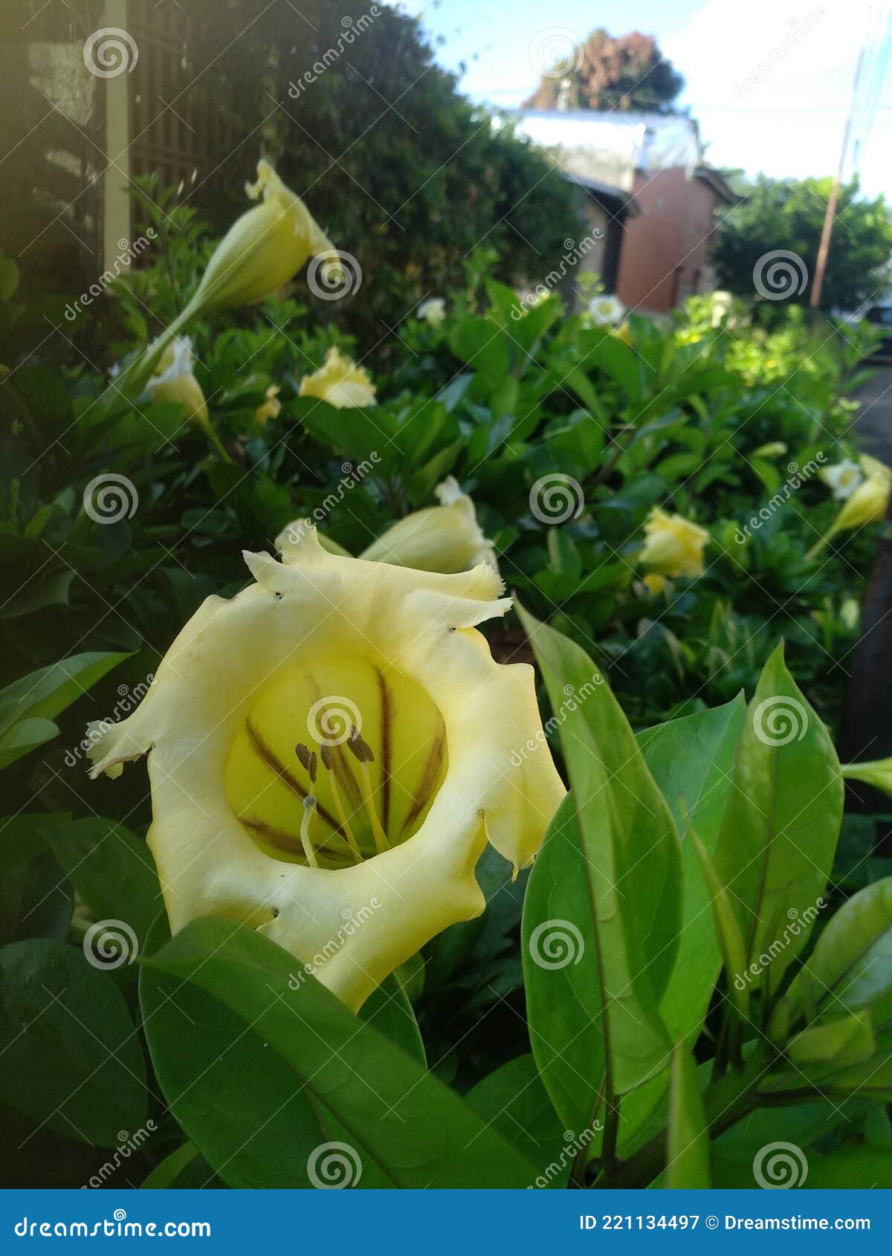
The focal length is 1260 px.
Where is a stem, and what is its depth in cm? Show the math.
Location: (717, 1122)
Endpoints: (597, 1188), (766, 1063)
Apparent span = sqrt((766 - 597)^2 + (1188 - 1063)^2) = 210 px
Physical span ≈ 7.2 cm
Depth = focal length * physical span / apparent span = 1260 * 7.2 / 210 = 43.2 cm
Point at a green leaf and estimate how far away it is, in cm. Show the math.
Location: (609, 875)
Endpoints: (571, 642), (628, 1090)
Apparent span = sqrt((628 - 571)^2 + (1090 - 642)^2) = 452 px
Physical span ≈ 15.3 cm
Depth = focal length * physical span / apparent span = 1260 * 15.3 / 452 = 42.7 cm
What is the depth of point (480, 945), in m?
0.526
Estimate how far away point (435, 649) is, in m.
0.458
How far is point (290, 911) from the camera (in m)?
0.442
